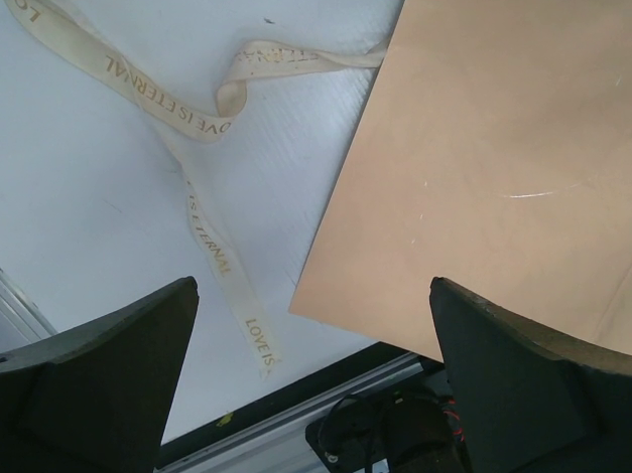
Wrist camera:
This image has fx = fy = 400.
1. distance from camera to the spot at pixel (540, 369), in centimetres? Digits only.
7.4
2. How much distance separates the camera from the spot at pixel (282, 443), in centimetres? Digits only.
39.2
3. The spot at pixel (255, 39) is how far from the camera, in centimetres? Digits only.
26.8
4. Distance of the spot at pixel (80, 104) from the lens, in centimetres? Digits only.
27.5
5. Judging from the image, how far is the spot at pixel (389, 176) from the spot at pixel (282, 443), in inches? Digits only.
11.2
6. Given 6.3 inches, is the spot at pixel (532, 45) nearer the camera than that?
No.
